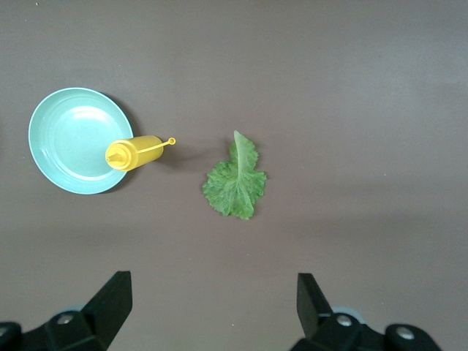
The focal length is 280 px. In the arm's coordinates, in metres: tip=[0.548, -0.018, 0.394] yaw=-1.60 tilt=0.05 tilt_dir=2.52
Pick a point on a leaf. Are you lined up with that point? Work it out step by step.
Leaf: pixel (232, 188)
Going straight down, the gripper lands at: (234, 175)
Gap right in the image ≈ -0.002 m
Gap up in the image ≈ -0.024 m
Image right, in the arm's axes = (cos(yaw), sin(yaw)) = (cos(-1.60), sin(-1.60)) = (-0.029, -1.000)
Image up, in the arm's axes = (-sin(yaw), cos(yaw)) = (1.000, -0.029)
Move = gap right × image right + gap up × image up = -0.002 × (-0.029, -1.000) + (-0.024) × (1.000, -0.029) = (-0.024, 0.003) m
New position = tip + move = (0.548, -0.018) + (-0.024, 0.003) = (0.524, -0.015) m
Length of the move = √((-0.024)² + 0.003²) = 0.024 m
Lined up (within 0.02 m)? 0.024 ≥ 0.02, so no
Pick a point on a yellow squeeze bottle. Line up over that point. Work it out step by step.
Yellow squeeze bottle: pixel (127, 153)
Going straight down, the gripper lands at: (234, 175)
Gap right in the image ≈ -0.147 m
Gap up in the image ≈ 0.056 m
Image right, in the arm's axes = (cos(yaw), sin(yaw)) = (cos(-1.60), sin(-1.60)) = (-0.029, -1.000)
Image up, in the arm's axes = (-sin(yaw), cos(yaw)) = (1.000, -0.029)
Move = gap right × image right + gap up × image up = -0.147 × (-0.029, -1.000) + 0.056 × (1.000, -0.029) = (0.060, 0.145) m
New position = tip + move = (0.548, -0.018) + (0.060, 0.145) = (0.608, 0.127) m
Length of the move = √(0.060² + 0.145²) = 0.157 m
Lined up before moving (within 0.02 m)? 0.157 ≥ 0.02, so no
